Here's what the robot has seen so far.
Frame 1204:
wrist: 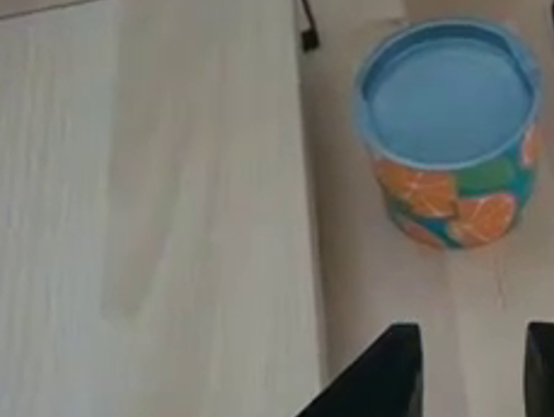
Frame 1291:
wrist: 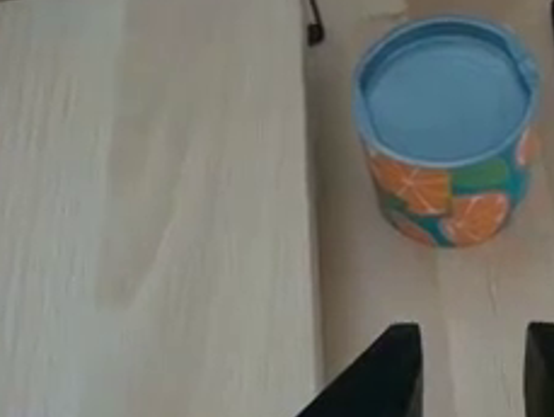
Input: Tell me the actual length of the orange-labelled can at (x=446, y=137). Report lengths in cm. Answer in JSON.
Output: {"answer_cm": 8}
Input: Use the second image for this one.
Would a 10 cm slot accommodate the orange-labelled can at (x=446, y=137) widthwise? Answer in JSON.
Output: {"answer": true}
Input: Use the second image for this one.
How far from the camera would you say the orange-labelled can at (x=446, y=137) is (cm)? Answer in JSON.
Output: {"answer_cm": 26}
